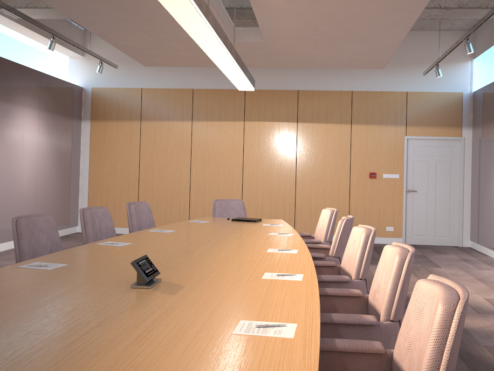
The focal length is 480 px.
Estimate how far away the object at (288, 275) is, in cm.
282.5
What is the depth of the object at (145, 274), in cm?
252.9
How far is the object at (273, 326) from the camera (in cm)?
188.1
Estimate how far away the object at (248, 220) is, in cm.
593.7
